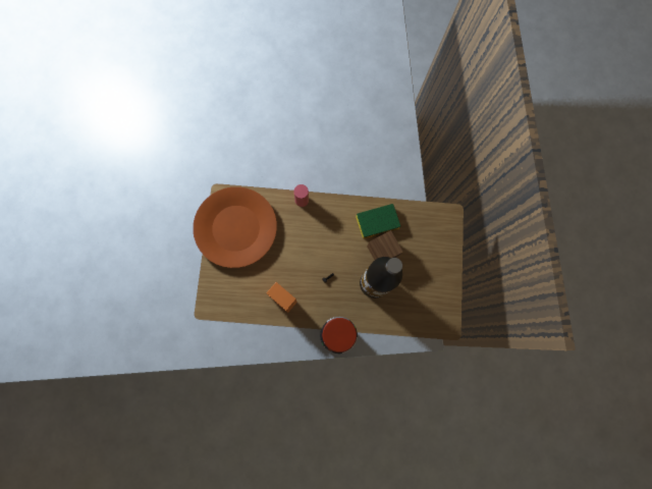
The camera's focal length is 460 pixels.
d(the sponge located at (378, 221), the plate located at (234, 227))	37.7 centimetres
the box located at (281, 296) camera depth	109.4 centimetres
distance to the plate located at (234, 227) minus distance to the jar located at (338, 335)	17.8 centimetres
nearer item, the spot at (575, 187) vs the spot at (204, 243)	the spot at (204, 243)
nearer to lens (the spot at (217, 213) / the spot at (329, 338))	the spot at (329, 338)
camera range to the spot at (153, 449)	181.7 centimetres
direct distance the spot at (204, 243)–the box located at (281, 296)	26.2 centimetres
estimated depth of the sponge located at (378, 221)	120.5 centimetres
